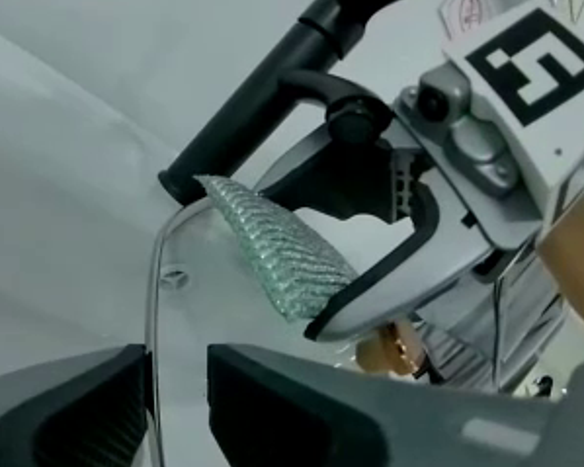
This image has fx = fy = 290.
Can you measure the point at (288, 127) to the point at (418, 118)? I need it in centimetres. Looks like 19.2 centimetres.
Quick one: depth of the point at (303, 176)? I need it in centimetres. About 18.5 centimetres from the camera.
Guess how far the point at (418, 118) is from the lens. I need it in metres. I'd say 0.161 metres.
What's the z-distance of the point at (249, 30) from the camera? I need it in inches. It's roughly 9.7 inches from the lens.
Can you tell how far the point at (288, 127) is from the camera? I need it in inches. It's 13.0 inches away.
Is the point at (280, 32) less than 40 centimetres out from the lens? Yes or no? yes
